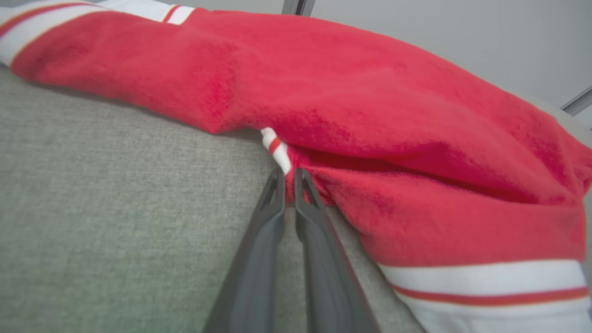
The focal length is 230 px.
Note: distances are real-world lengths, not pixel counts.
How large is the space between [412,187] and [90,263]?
12.8 cm

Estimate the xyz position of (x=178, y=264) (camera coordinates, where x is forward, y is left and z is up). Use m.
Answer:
(0.083, 0.043, -0.039)

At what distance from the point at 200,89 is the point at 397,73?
0.13 metres

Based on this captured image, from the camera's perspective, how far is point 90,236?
0.264ft

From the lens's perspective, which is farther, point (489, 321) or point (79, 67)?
point (79, 67)

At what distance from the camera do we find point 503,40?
557 mm

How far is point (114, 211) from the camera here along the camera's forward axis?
0.09 m

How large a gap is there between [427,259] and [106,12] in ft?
0.63

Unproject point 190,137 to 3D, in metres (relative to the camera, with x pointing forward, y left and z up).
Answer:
(0.118, 0.054, 0.011)

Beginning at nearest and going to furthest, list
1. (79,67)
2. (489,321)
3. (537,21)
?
(489,321)
(79,67)
(537,21)

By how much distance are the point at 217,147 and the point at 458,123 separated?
118 mm

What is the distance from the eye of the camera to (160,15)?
0.548 ft

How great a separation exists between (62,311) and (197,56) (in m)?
0.12

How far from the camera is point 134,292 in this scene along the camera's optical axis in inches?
2.92

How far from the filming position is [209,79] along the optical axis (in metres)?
0.12

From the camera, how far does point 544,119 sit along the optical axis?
0.15 metres

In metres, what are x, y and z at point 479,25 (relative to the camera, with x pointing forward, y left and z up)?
(0.530, -0.448, 0.327)

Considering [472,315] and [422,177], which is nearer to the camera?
[472,315]

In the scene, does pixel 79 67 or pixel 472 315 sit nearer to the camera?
pixel 472 315

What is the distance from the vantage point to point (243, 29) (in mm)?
164

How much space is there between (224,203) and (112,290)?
4.7cm

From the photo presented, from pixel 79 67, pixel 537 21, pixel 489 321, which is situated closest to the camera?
pixel 489 321

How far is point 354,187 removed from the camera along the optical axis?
9.8 centimetres
